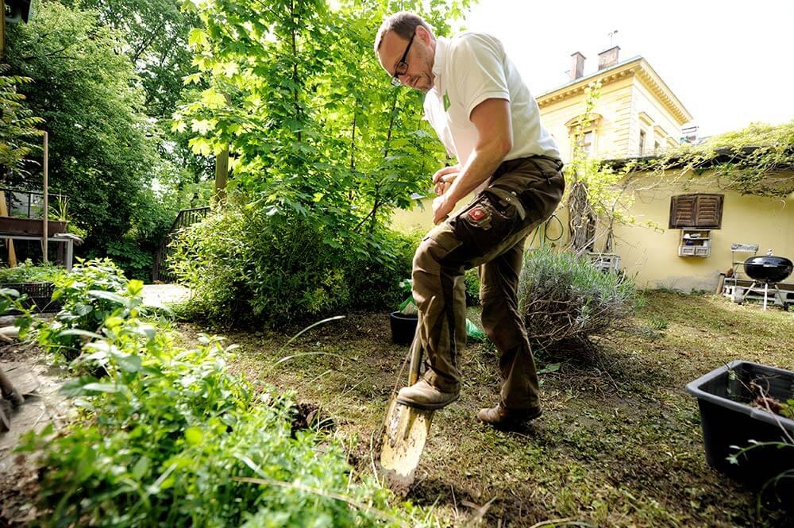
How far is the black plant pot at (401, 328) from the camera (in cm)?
282.8
